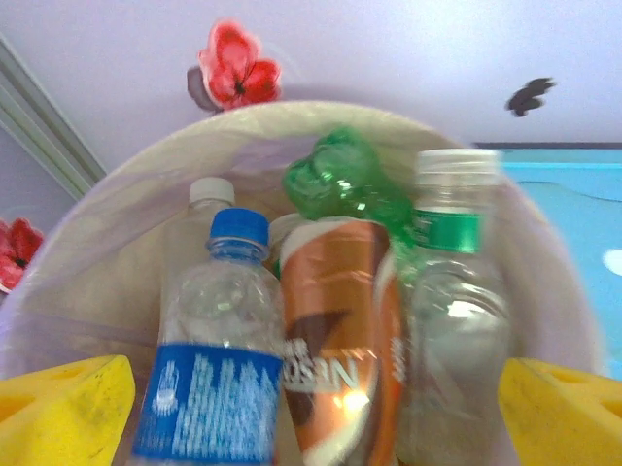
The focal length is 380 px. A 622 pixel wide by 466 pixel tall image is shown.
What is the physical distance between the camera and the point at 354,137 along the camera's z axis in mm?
238

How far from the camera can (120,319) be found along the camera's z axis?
24.8 cm

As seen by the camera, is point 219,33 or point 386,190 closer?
point 386,190

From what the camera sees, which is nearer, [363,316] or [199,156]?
[363,316]

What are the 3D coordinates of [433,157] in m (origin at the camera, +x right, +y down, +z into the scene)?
(0.062, -0.038, 0.192)

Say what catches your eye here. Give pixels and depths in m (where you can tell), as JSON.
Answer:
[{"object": "green band", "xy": [447, 231]}, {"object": "orange-labelled bottle", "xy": [340, 359], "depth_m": 0.158}, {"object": "bin", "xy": [117, 223], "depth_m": 0.230}, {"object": "blue-labelled bottle", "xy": [216, 369], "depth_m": 0.146}, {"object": "green bottle", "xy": [345, 184], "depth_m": 0.231}]

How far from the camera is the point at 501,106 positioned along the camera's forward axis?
354 mm

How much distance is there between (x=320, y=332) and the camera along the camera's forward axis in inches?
6.43

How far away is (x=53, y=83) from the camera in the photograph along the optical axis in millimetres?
348

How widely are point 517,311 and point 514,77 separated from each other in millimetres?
248

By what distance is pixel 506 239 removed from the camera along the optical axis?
181 millimetres

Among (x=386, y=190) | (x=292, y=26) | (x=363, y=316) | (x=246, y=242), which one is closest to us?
(x=363, y=316)

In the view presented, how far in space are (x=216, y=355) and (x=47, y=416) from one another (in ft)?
0.280

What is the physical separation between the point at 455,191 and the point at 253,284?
10.9 cm

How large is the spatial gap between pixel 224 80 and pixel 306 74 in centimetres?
7.5

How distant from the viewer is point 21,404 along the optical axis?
6.8 centimetres

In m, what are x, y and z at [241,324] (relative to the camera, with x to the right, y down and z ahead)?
(-0.029, 0.039, 0.160)

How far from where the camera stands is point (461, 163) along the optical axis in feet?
0.616
